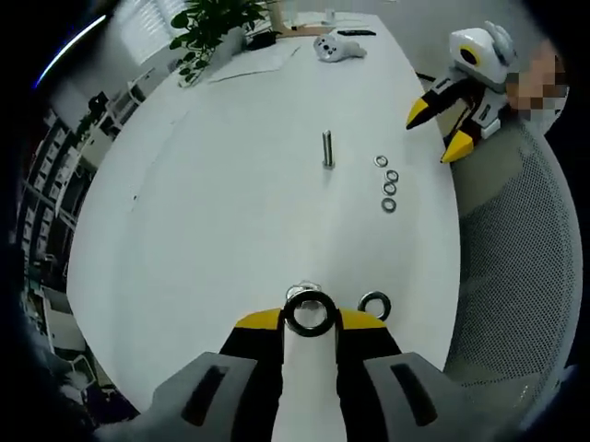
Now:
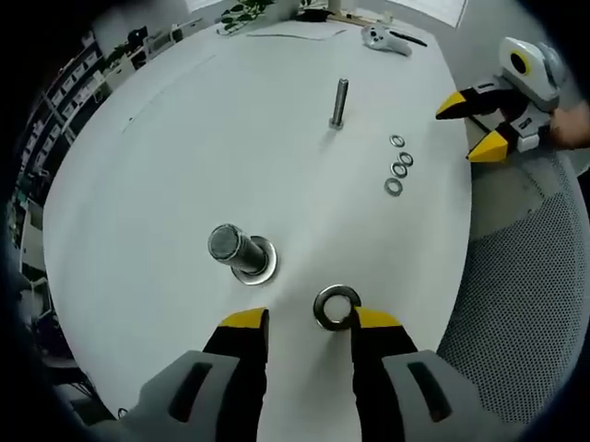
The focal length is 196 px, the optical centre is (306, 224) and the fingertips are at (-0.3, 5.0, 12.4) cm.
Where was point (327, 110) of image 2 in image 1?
[319, 154]
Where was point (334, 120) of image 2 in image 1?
[326, 162]
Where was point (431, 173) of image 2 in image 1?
[415, 180]
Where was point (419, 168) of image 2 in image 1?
[405, 179]
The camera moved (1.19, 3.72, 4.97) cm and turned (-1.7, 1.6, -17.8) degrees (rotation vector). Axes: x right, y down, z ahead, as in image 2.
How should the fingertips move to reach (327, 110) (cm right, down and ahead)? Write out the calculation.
Same point in image 1: (319, 154)
Lens distortion: too large to triangulate
Depth ≈ 21.1 cm
Right of the camera ≈ 2.6 cm
Down from the camera ≈ -14.1 cm
From the fingertips = (right, down, depth) - fingertips = (2.6, -14.1, 21.1) - (-0.3, 5.0, 12.4) = (2.9, -19.1, 8.7) cm
If I closed now, would that point be between the fingertips? no
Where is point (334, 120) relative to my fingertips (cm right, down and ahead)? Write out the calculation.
Same point in image 1: (326, 162)
Lens distortion: too large to triangulate
Depth ≈ 19.2 cm
Right of the camera ≈ 3.1 cm
Down from the camera ≈ -11.5 cm
From the fingertips = (right, down, depth) - fingertips = (3.1, -11.5, 19.2) - (-0.3, 5.0, 12.4) = (3.4, -16.5, 6.8) cm
If I closed now, would that point be between the fingertips? no
